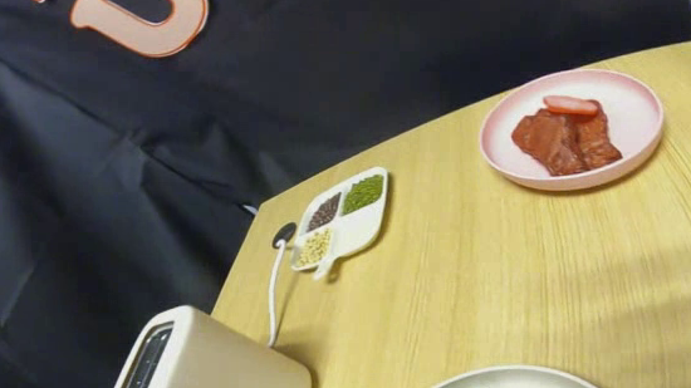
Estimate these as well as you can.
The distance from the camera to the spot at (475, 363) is 0.278 metres.
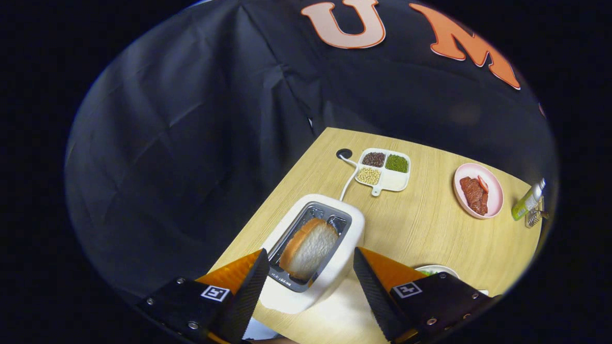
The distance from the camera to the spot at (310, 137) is 0.977 metres.
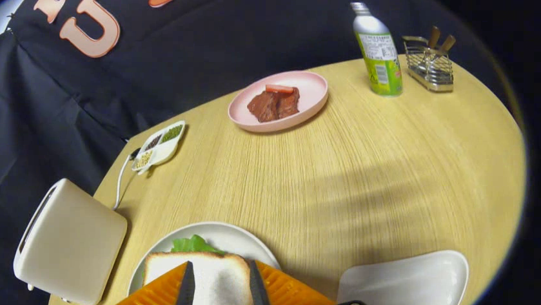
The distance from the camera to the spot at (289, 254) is 0.196 metres.
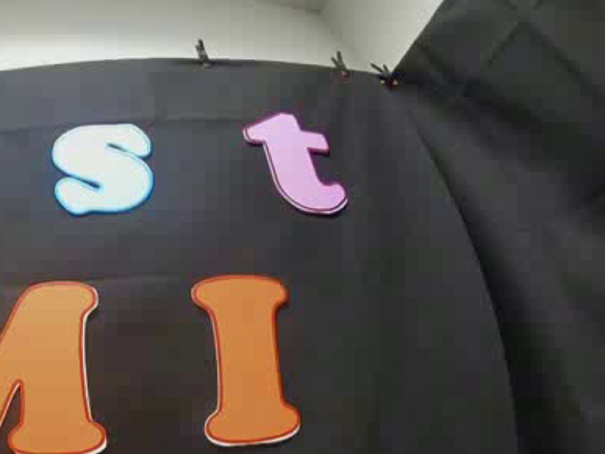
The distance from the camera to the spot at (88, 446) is 0.646 metres.
